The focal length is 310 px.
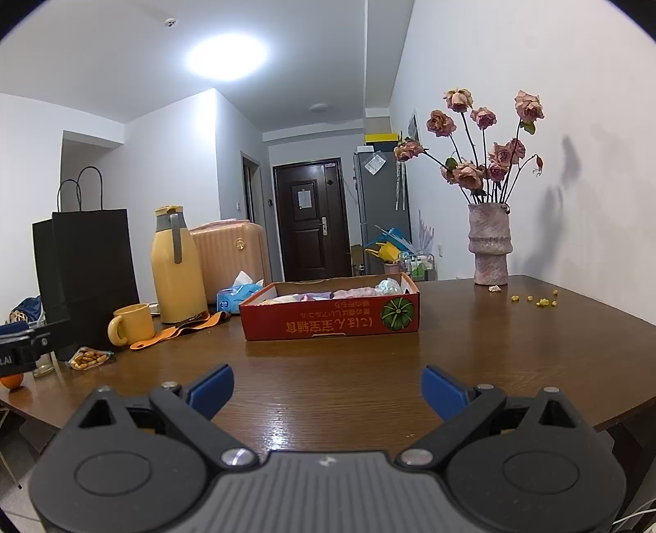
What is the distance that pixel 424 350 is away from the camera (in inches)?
17.64

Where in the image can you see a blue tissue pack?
[237, 296]

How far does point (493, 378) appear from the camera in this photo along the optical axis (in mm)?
334

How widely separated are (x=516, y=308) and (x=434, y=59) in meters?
1.68

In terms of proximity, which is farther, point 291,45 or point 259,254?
point 291,45

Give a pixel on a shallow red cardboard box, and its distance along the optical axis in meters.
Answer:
[328,321], 0.539 meters

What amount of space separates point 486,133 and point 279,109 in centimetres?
354.4

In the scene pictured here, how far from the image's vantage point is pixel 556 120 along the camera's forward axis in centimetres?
55.8

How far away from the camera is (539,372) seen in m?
0.32

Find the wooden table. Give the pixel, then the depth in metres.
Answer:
[492,348], 0.418 metres

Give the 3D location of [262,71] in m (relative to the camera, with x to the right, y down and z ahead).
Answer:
(-0.710, -2.373, 2.533)

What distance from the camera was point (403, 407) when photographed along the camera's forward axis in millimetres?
310

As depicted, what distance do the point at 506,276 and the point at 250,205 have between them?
3.95 m

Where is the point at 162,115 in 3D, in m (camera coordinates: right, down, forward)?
(-1.977, -2.139, 2.753)

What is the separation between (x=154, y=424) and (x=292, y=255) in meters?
5.24

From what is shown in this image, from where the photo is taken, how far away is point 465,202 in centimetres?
148.8

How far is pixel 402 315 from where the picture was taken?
52.2 centimetres

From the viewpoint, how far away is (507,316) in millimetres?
540

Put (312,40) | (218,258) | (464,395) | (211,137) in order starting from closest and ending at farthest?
(464,395), (218,258), (312,40), (211,137)

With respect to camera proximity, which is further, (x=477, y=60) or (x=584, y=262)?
(x=477, y=60)
